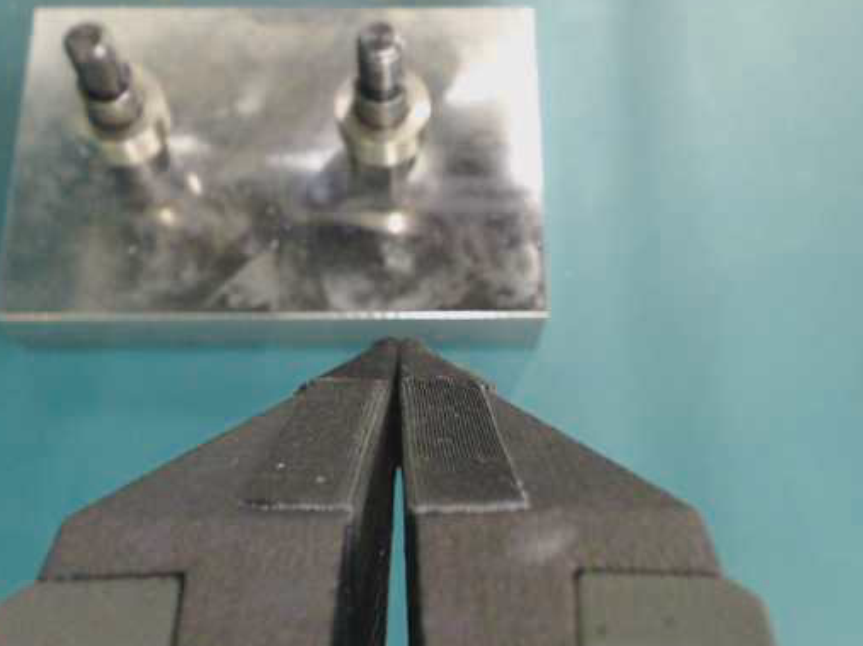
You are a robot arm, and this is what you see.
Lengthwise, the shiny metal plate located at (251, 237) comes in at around 14.8 centimeters.
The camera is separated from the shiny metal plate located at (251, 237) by 29.7 centimeters.
